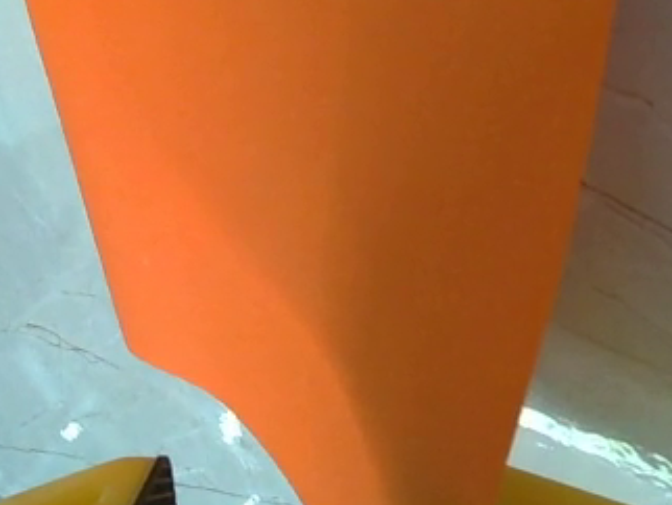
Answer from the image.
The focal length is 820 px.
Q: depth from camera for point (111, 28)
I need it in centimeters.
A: Around 11.5 cm
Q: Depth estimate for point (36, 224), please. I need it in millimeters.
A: Around 161 mm
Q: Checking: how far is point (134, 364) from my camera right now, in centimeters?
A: Around 16.5 cm
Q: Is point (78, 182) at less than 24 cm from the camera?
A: Yep
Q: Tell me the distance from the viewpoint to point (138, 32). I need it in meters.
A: Around 0.112 m
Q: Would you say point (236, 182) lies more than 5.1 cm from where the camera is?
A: Yep
